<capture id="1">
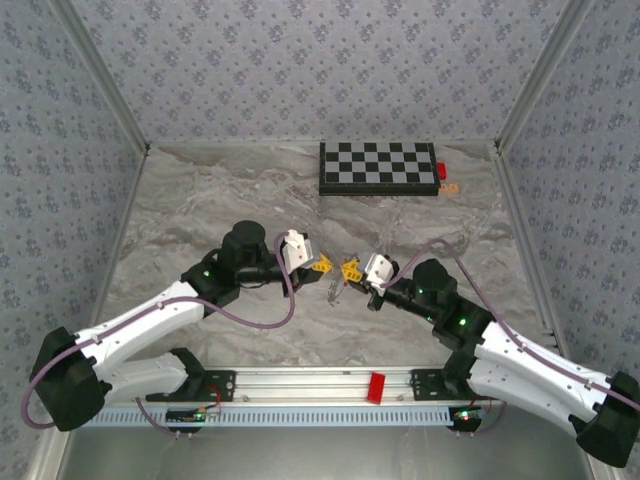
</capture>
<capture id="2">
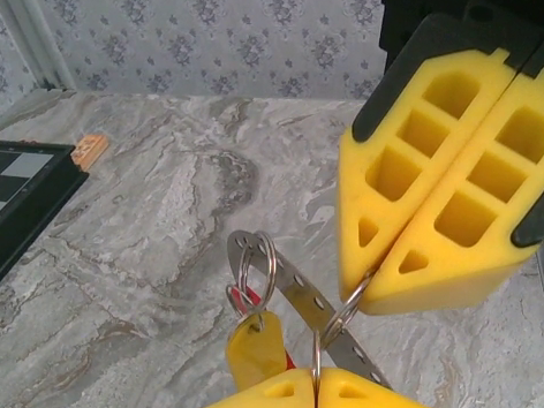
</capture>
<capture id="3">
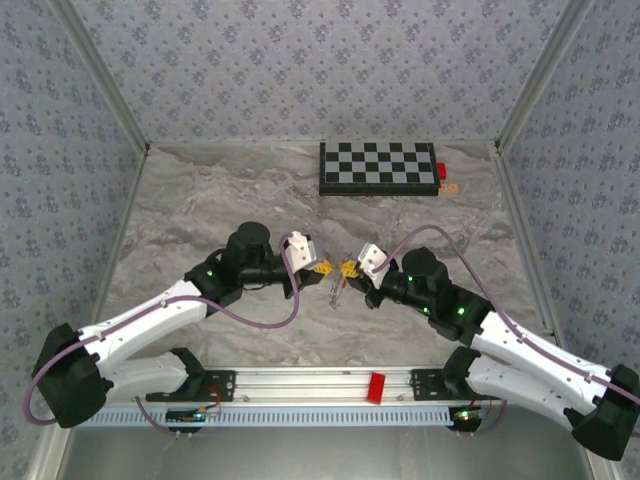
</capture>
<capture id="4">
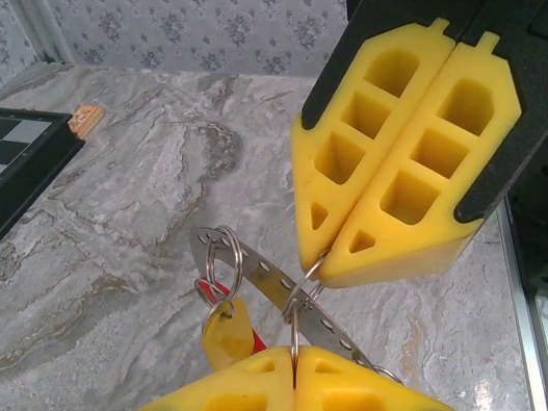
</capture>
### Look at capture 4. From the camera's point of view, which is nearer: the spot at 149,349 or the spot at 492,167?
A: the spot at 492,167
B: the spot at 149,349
A: the spot at 492,167

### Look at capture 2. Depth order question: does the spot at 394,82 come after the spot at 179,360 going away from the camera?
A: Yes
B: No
B: No

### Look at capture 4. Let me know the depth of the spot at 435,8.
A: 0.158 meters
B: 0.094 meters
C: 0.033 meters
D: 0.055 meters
B: 0.094 meters

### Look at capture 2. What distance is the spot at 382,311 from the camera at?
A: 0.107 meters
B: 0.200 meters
A: 0.107 meters

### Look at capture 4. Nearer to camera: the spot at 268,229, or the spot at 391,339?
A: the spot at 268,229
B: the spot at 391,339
B: the spot at 391,339

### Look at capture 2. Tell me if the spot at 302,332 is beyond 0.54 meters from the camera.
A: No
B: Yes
A: No

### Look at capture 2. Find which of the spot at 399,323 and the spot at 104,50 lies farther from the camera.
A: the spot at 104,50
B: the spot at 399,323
A: the spot at 104,50

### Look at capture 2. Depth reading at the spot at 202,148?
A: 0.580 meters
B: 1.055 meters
A: 0.580 meters

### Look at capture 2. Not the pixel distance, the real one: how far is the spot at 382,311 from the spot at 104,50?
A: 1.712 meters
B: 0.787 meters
B: 0.787 meters

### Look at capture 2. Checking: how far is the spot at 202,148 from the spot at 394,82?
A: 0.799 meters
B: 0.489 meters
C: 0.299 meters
B: 0.489 meters

